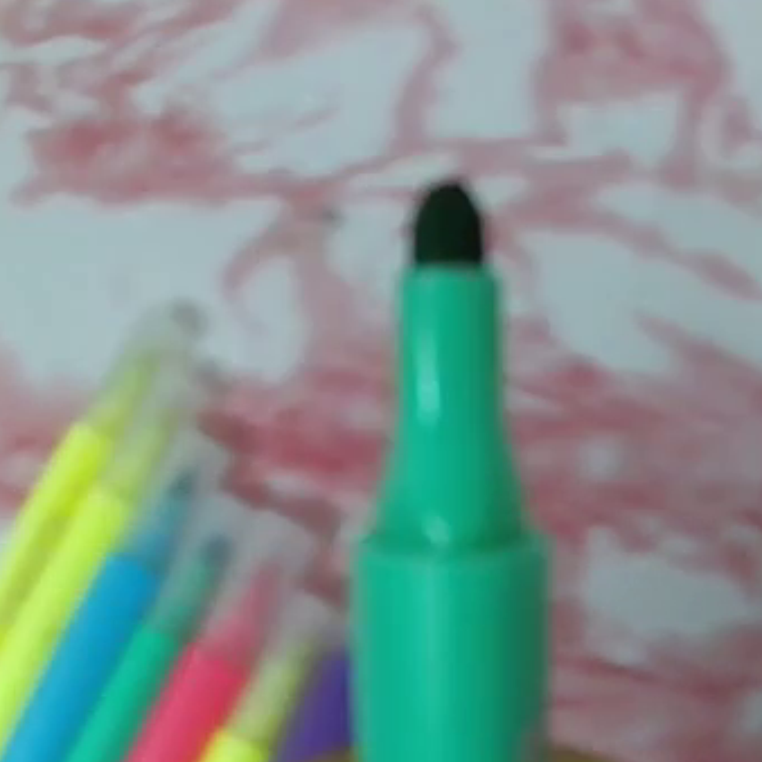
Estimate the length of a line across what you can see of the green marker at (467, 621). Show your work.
True size ~ 1.4 cm
Edge pixels: (352, 621), (546, 621)
Size in pixels = 546 - 352 = 194 px
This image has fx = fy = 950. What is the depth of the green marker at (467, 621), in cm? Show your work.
Distance from the camera = focal length * true size / size in pixels = 950 * 1.4 / 194 = 6.9 cm
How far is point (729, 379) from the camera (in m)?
0.21
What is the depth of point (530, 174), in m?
0.24
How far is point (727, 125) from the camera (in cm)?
24.1
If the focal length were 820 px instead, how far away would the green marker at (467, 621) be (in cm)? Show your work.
Distance from the camera = focal length * true size / size in pixels = 820 * 1.4 / 194 = 5.9 cm
